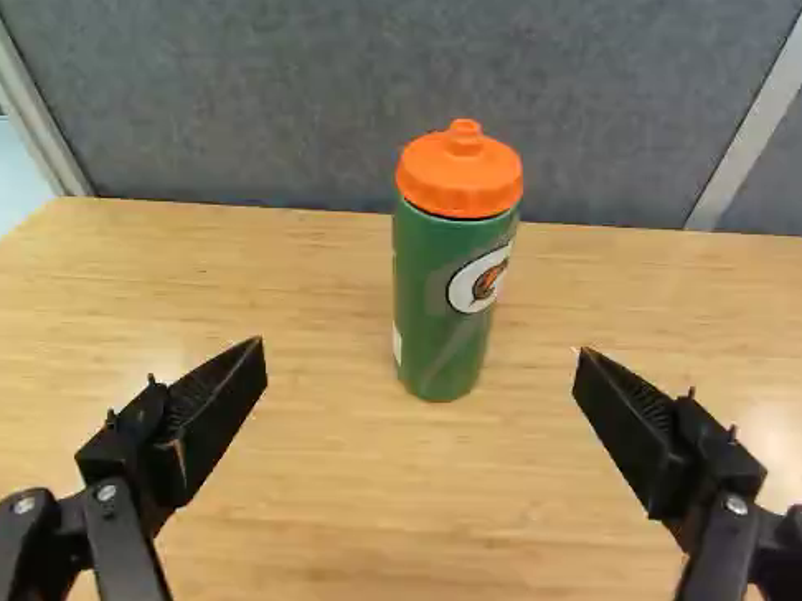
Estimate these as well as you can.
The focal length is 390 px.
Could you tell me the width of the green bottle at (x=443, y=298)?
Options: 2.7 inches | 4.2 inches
2.7 inches
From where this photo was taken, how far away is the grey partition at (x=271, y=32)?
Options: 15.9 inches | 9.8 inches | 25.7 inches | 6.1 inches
15.9 inches
